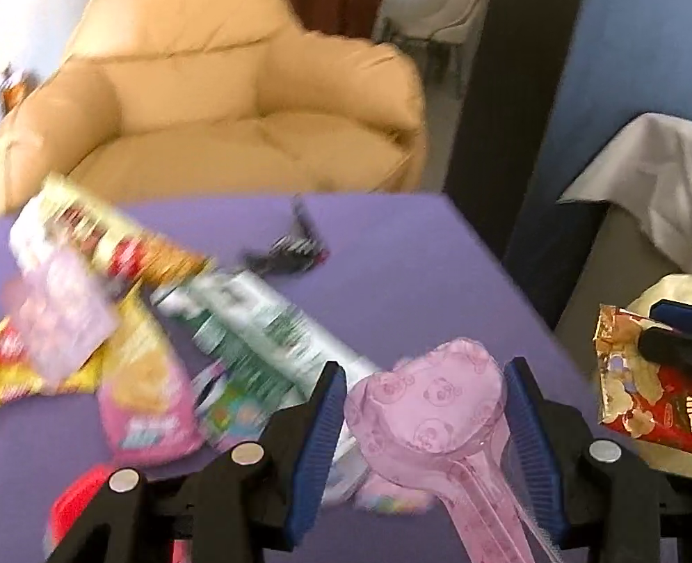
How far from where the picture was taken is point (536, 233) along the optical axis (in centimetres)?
70.4

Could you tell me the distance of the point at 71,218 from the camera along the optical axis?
266 mm

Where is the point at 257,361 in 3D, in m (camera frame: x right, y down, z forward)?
(-0.052, 0.046, 0.241)

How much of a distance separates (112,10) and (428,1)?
2.87m

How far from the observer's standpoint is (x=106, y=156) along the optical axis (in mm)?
583

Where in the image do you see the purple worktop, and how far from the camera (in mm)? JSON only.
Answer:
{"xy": [427, 257], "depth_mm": 391}

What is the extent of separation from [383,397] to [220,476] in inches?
2.22

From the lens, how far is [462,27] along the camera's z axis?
7.619ft

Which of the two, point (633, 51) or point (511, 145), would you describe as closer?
point (633, 51)

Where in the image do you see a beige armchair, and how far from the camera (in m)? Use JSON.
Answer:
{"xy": [204, 90], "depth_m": 0.828}

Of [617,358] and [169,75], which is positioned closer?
[617,358]

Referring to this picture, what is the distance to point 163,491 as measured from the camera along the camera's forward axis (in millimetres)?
75

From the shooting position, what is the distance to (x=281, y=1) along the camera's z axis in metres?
0.91

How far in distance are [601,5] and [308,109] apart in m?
0.53

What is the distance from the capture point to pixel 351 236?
403 millimetres

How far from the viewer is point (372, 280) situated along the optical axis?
35.8cm

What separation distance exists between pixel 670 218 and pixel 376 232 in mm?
428

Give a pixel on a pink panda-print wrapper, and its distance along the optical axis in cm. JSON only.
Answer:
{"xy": [427, 418], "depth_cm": 11.1}

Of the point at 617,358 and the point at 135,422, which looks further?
the point at 135,422

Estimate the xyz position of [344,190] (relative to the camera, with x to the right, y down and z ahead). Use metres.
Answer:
(-0.004, -0.130, 0.604)
